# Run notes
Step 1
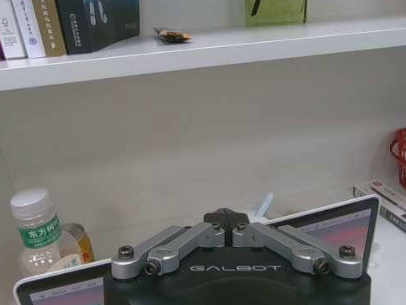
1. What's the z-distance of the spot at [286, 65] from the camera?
573 mm.
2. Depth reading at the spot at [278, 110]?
608 mm.
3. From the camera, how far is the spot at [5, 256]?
500 mm.
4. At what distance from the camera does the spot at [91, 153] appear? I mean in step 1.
565 mm.
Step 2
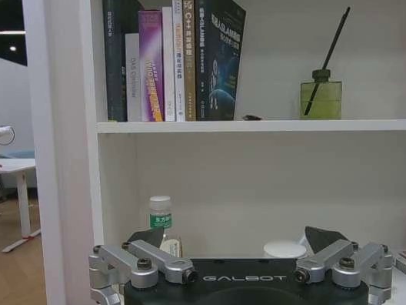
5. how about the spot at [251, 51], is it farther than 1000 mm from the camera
No.
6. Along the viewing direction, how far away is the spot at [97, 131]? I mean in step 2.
535 mm.
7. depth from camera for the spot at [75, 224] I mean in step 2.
811 mm.
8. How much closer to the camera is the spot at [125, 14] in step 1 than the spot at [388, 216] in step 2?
325 mm.
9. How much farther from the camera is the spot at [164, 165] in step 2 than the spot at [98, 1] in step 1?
431 mm.
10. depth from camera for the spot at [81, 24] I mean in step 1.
314 mm.
